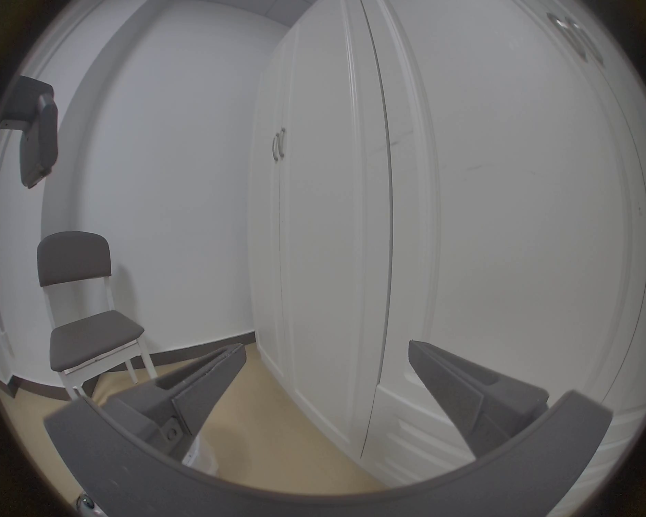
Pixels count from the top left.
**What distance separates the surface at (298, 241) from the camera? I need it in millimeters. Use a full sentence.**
Seen from the camera, the surface at (298, 241) lies at a depth of 487 mm.

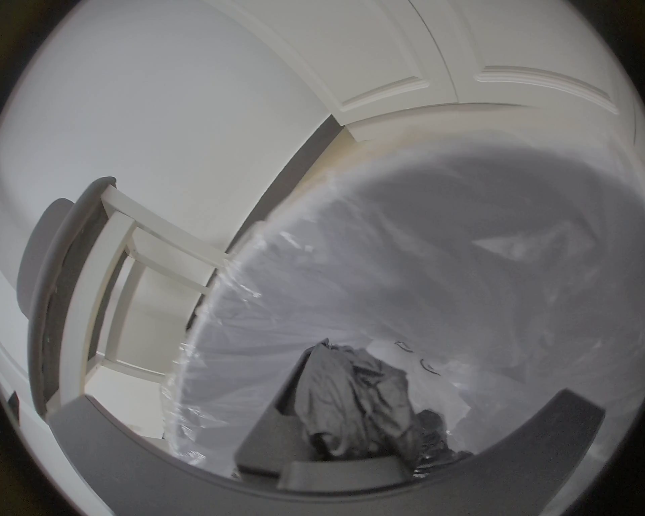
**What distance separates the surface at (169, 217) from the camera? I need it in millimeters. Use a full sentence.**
Seen from the camera, the surface at (169, 217) lies at a depth of 496 mm.

